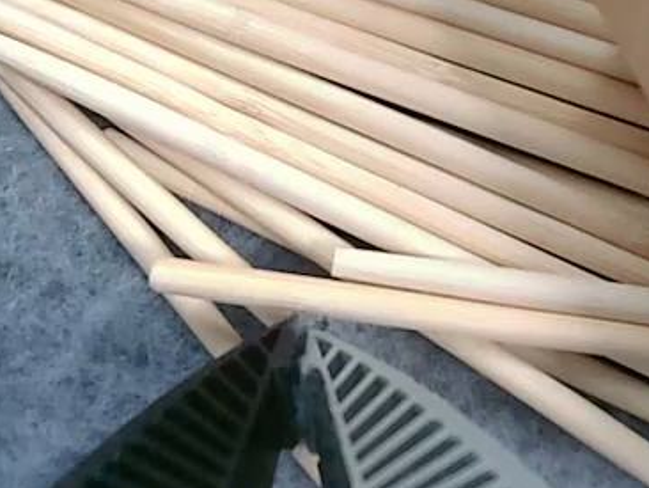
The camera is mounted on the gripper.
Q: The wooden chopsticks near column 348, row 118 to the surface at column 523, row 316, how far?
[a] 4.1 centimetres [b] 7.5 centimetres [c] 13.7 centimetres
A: [a] 4.1 centimetres
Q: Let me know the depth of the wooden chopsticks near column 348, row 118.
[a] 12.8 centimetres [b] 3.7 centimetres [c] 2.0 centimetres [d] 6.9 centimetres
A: [a] 12.8 centimetres
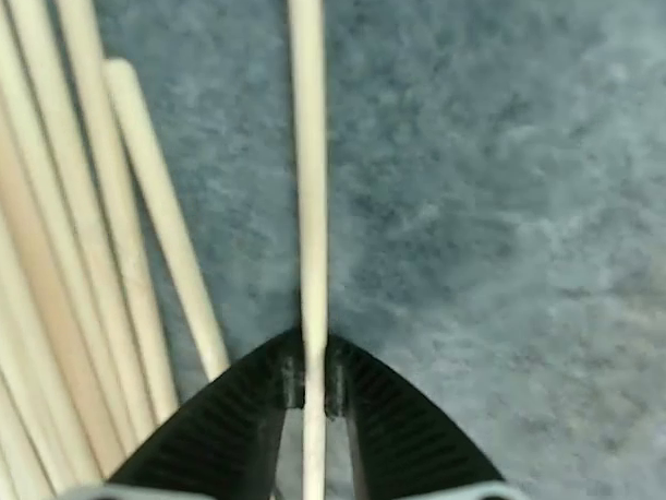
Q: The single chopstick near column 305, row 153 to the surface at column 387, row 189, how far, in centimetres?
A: 1.8 centimetres
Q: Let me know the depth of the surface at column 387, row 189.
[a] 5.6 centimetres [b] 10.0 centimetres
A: [b] 10.0 centimetres
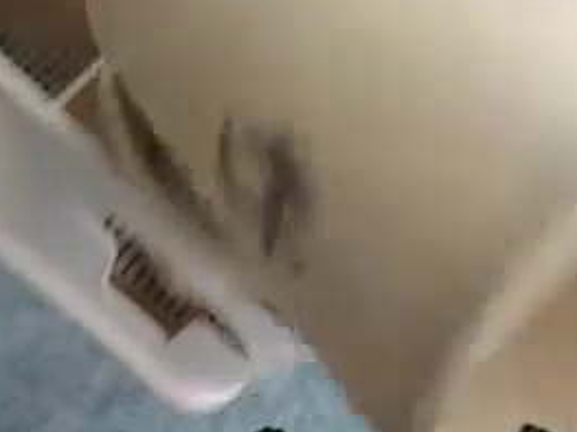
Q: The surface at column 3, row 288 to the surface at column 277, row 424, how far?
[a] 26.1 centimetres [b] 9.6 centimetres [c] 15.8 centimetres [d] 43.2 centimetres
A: [b] 9.6 centimetres
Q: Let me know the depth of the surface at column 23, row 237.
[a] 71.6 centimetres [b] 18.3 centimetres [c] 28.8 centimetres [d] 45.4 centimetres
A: [c] 28.8 centimetres
